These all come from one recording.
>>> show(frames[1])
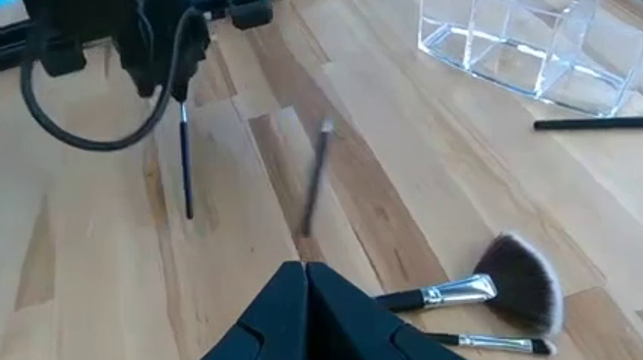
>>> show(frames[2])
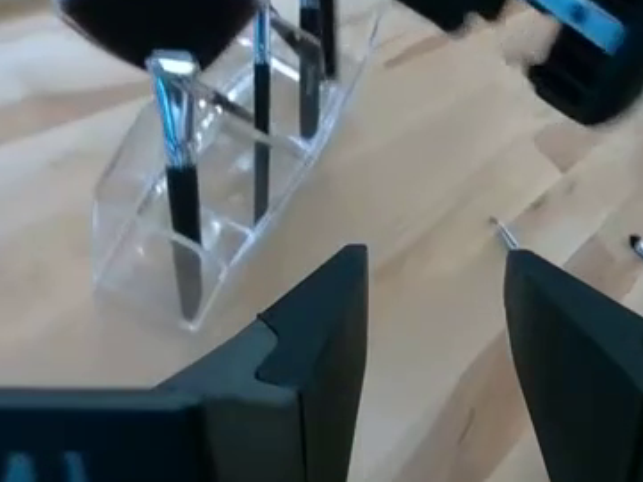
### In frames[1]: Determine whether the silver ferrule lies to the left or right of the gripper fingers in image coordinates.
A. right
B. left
A. right

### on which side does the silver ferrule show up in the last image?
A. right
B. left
B. left

